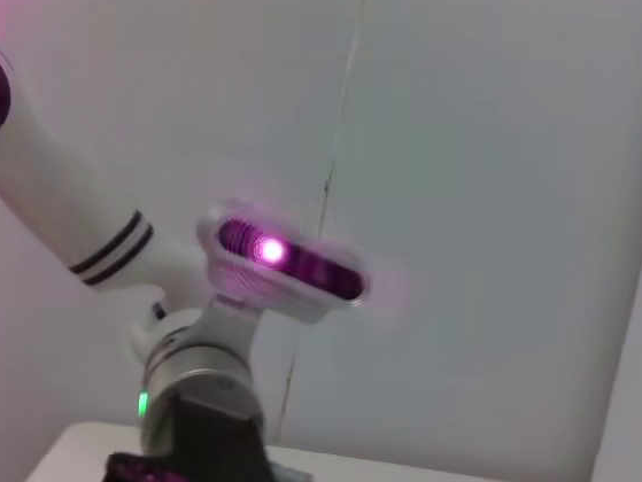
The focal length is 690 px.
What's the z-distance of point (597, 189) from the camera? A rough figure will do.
~76 cm.

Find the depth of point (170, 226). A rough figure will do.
~72 cm.

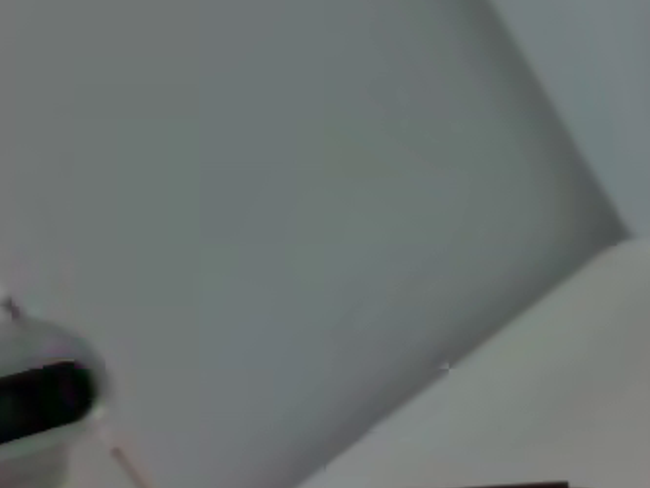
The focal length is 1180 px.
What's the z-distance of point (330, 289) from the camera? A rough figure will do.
~76 cm.

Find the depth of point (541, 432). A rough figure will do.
~68 cm.

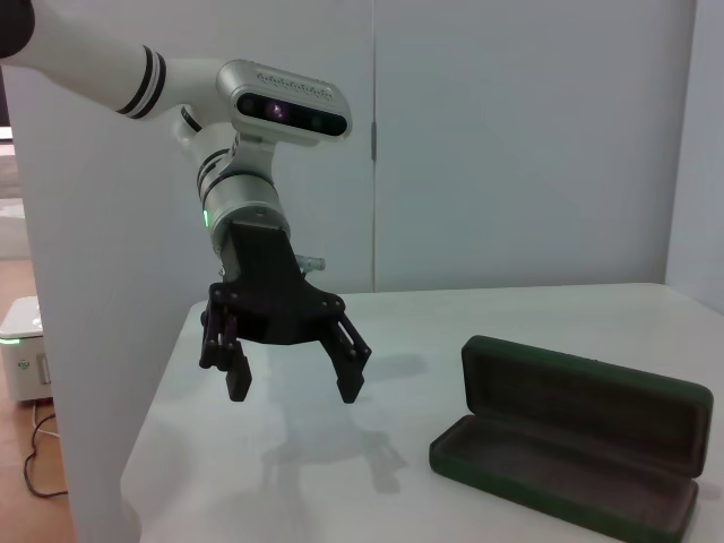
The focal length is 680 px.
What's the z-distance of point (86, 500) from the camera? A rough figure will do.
~89 cm.

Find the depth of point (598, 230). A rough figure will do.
~87 cm.

